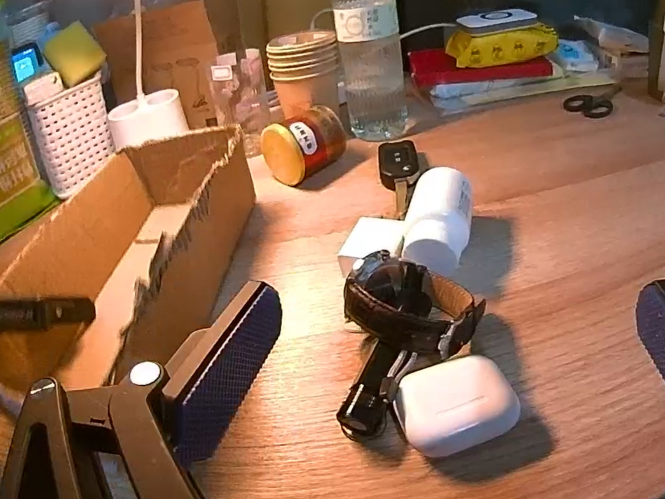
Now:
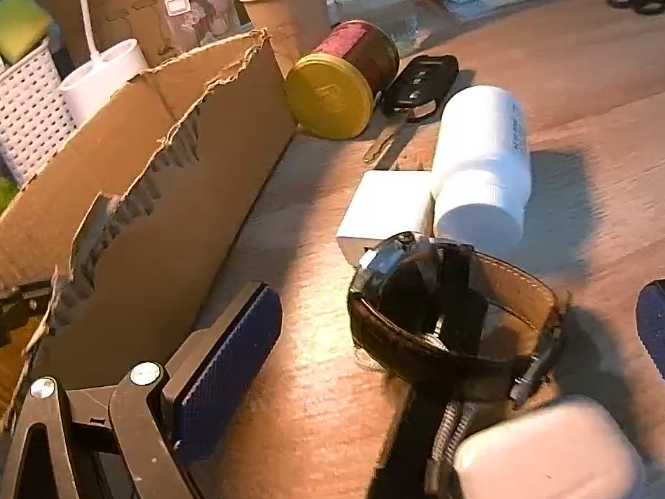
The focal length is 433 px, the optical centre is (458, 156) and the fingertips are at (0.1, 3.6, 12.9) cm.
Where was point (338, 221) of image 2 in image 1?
[338, 247]
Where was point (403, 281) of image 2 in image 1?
[380, 280]
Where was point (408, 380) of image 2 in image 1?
[377, 336]
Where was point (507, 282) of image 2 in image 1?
[446, 291]
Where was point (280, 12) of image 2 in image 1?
[302, 93]
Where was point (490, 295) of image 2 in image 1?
[435, 299]
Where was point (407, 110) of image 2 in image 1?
[389, 179]
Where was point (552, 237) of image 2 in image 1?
[479, 271]
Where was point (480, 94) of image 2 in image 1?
[441, 172]
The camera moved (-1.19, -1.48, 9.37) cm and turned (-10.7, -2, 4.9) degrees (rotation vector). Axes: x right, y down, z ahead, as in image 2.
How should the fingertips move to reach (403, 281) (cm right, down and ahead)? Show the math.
In image 1: (380, 280)
Lens distortion: small
Corrected for the turn = (380, 280) rotated by (10.7, 2, -4.9) degrees = (405, 201)
Shift in y = 201 − 281 = -80 px
Pixels from centre = 201 − 156 = 45 px
Depth = (focal length × move down − pixels from centre × move ahead) ÷ shift = (433 × (-1.48) − 45 × 9.37) ÷ (-80) = (-640.84 − 421.65) ÷ (-80) = -1062.49 ÷ (-80) = 13.3 cm
Right of the camera = (x − centre x) × depth ÷ focal length = (403 − 458) × 13.3 ÷ 433 = -1.7 cm
Down from the camera = (y − centre y) × depth ÷ focal length = (281 − 156) × 13.3 ÷ 433 = 3.8 cm
From the fingertips = (right, down, depth) − fingertips = (-1.7, 3.8, 13.3) − (0.1, 3.6, 12.9) = (-1.8, 0.2, 0.4) cm
Between the fingers? yes
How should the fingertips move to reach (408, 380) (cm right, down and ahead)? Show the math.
In image 1: (377, 336)
Lens distortion: noticeable, but triangulation still works here
Corrected for the turn = (377, 336) rotated by (10.7, 2, -4.9) degrees = (408, 252)
Shift in y = 252 − 380 = -128 px
Pixels from centre = 252 − 156 = 96 px
Depth = (focal length × move down − pixels from centre × move ahead) ÷ shift = (433 × (-1.48) − 96 × 9.37) ÷ (-128) = (-640.84 − 899.52) ÷ (-128) = -1540.36 ÷ (-128) = 12.0 cm
Right of the camera ≈ -1.5 cm
Down from the camera ≈ 6.9 cm
From the fingertips = (right, down, depth) − fingertips = (-1.5, 6.9, 12.0) − (0.1, 3.6, 12.9) = (-1.6, 3.3, -0.9) cm
Between the fingers? no
